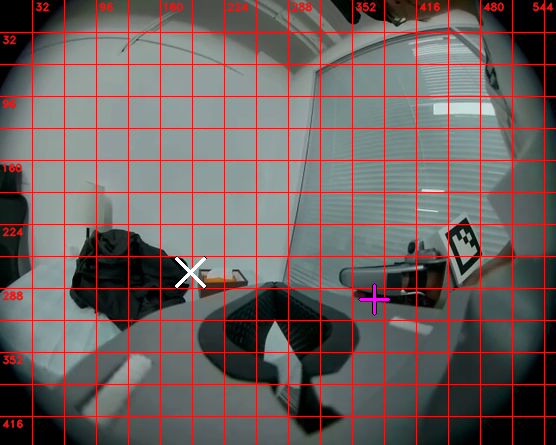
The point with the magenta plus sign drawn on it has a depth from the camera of 12.5 cm.
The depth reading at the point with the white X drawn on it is 63.9 cm.
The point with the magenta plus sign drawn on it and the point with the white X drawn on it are 82.7 cm apart.
